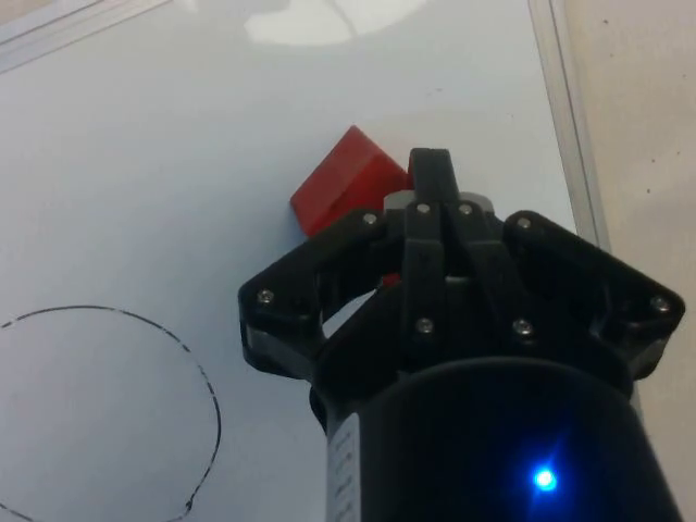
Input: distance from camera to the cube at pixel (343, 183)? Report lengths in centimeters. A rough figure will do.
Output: 28
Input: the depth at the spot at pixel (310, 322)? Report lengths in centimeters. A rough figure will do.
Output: 16
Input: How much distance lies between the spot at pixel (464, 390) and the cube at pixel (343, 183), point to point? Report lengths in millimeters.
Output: 175
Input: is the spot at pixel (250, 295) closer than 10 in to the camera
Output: Yes.
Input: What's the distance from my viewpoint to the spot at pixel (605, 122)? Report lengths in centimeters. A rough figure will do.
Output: 34
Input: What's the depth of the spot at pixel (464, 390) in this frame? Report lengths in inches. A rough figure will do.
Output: 5
